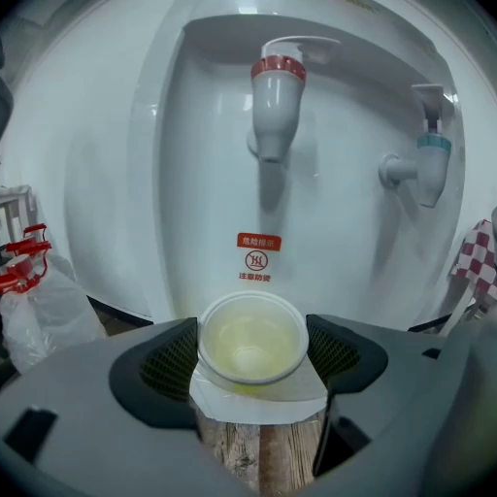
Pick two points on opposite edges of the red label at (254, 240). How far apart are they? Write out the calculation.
Actual span ≈ 3.4 cm
Opposite edges: (237, 239), (281, 244)
Span in the image = √((281 - 237)² + (244 - 239)²) = 44 px
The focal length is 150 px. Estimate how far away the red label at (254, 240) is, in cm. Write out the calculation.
Depth = focal length × actual span / span in the image = 150 × 3.4 / 44 = 11.6 cm
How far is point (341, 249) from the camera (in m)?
0.111
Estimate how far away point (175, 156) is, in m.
0.078
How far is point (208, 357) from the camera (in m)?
0.080
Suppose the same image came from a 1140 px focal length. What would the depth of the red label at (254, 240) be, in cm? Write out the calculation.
Depth = focal length × actual span / span in the image = 1140 × 3.4 / 44 = 88.1 cm
